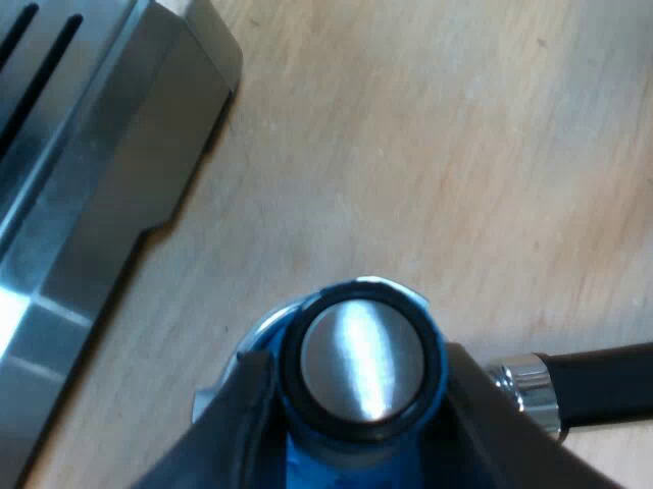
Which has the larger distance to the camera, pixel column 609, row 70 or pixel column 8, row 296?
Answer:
Pixel column 609, row 70 is the more distant one.
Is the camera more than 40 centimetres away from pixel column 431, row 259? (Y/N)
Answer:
N
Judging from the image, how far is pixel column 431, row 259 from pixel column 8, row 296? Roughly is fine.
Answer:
Somewhere around 13 centimetres.
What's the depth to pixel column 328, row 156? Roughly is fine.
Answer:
Maybe 23 centimetres.
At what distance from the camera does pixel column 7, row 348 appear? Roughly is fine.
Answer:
About 16 centimetres from the camera.
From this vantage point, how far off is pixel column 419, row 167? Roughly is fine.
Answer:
23 centimetres.
